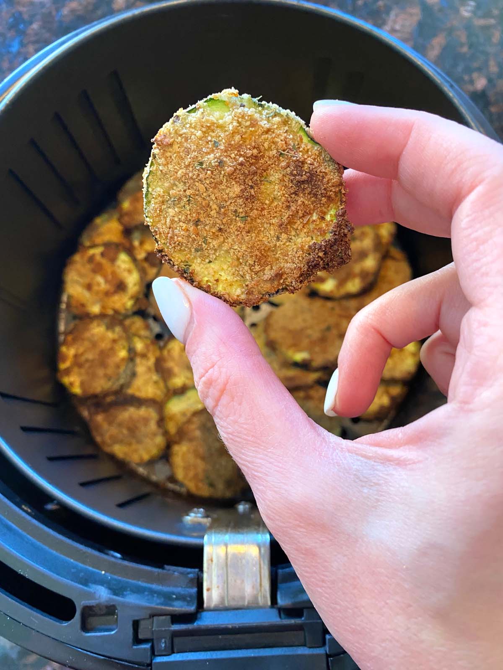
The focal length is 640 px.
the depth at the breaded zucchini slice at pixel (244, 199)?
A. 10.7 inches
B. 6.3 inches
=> B
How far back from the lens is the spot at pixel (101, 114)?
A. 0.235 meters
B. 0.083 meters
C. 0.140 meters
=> A
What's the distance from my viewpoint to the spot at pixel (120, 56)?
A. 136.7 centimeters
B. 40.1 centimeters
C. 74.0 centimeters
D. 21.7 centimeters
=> D
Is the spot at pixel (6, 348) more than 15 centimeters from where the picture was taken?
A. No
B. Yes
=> B
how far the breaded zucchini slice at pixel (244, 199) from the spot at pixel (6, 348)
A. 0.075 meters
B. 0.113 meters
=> B
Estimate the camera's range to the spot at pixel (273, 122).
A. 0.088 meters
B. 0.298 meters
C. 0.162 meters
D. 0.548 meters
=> C
